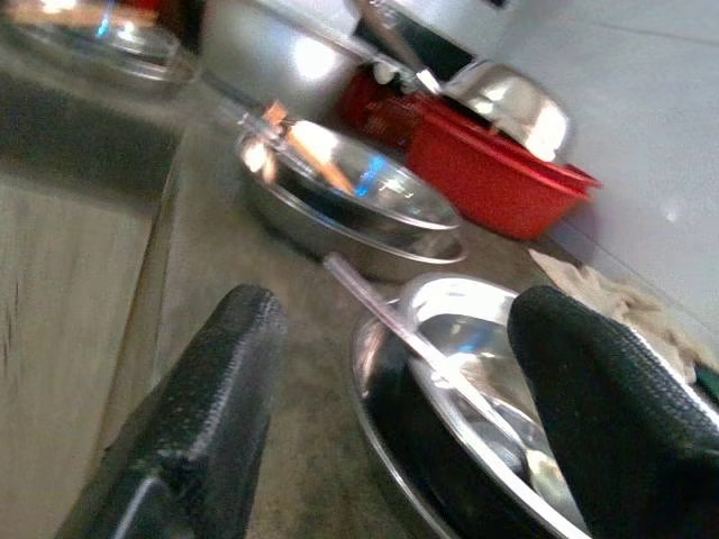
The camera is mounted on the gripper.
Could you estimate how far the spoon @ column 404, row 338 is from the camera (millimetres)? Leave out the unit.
170

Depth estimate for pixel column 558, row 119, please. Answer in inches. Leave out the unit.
23

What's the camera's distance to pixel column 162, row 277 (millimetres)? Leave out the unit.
221

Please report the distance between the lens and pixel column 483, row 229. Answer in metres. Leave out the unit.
0.60

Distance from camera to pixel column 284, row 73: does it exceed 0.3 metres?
yes

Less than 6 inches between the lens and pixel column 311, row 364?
no

